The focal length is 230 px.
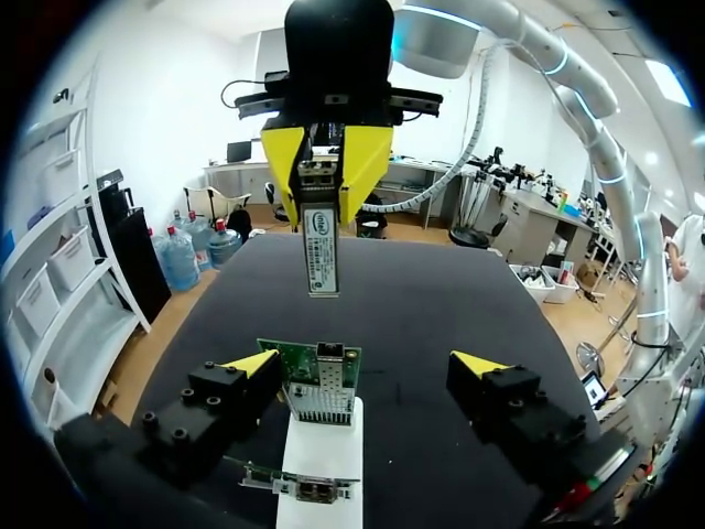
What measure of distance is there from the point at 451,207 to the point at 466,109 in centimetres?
134.0

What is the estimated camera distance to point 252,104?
12.9 centimetres

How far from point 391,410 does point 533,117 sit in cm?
349.6

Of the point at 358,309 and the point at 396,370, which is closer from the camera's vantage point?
the point at 396,370

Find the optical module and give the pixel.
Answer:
(322, 248)

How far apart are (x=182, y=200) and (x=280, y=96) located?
2.40 metres

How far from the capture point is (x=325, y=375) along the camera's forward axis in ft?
0.45

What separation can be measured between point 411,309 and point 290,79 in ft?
1.18

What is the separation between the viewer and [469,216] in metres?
2.27

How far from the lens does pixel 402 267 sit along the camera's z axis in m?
0.49

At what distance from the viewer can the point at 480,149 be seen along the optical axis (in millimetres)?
2350

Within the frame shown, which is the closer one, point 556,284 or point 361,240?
point 361,240

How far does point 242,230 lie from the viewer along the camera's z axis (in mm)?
1795

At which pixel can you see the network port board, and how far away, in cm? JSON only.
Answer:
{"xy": [317, 387], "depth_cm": 15.1}

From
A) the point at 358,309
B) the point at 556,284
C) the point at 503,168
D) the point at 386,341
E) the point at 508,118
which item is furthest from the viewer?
the point at 508,118

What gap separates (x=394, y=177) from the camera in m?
2.57

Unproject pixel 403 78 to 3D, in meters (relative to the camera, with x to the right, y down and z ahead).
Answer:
(0.478, -2.273, 2.040)

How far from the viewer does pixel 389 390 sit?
0.841ft

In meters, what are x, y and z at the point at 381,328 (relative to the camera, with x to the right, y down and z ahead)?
(0.027, 0.090, 0.343)
